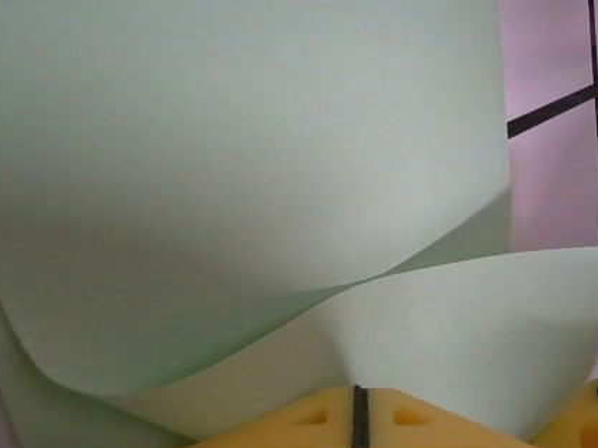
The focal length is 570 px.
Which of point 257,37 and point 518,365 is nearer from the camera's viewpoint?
point 257,37

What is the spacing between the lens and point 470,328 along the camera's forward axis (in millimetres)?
112

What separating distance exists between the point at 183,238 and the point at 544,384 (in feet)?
0.308

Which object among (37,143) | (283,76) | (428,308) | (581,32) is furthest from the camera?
(581,32)

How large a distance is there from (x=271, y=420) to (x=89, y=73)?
50mm

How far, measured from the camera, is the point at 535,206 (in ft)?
0.455

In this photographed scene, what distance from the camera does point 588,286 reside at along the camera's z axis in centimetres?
13.2

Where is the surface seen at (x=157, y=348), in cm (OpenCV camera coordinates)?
(-1.8, 1.6, 7.6)

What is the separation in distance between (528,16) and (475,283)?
0.067m

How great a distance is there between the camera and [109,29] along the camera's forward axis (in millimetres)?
68

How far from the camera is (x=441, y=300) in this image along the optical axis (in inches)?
4.24

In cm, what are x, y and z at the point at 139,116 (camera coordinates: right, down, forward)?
(-2.0, -1.3, 7.1)

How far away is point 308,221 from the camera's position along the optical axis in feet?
0.297

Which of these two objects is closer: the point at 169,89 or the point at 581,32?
the point at 169,89

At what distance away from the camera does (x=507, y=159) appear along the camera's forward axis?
12.8 centimetres

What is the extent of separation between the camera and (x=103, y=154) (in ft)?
0.226

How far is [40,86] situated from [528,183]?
111 millimetres

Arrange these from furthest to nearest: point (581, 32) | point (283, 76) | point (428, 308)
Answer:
point (581, 32) → point (428, 308) → point (283, 76)

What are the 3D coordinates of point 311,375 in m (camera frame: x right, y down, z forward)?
(0.002, 0.024, 0.091)

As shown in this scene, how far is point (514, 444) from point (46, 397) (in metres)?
0.056

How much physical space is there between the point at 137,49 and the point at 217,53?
1.1 cm

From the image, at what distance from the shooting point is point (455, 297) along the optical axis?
11.0 centimetres

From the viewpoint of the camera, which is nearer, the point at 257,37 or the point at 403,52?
the point at 257,37
